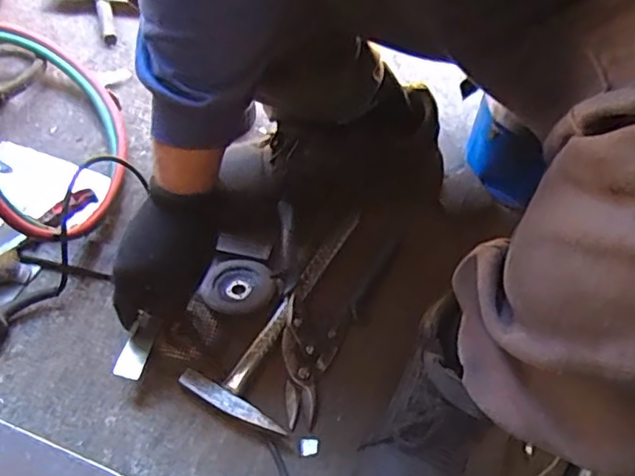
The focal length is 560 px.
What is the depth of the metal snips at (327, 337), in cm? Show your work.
Edges: (390, 237), (296, 431)
Physical size ≈ 23.0 cm
Size in the image = √((390 − 296)² + (431 − 237)²) = 216 px
Depth = focal length × physical size / size in the image = 560 × 23.0 / 216 = 59.6 cm
